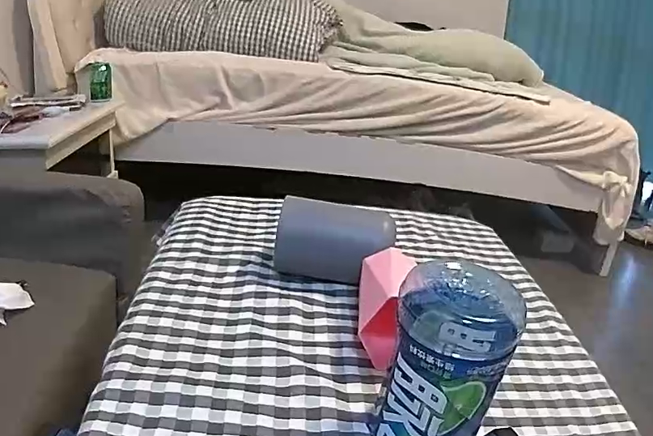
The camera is 9.0 inches above the table.
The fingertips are 5.2 inches off the table.
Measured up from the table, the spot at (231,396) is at 0.0 inches.
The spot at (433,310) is 4.0 inches above the table.
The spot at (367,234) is 2.1 inches above the table.
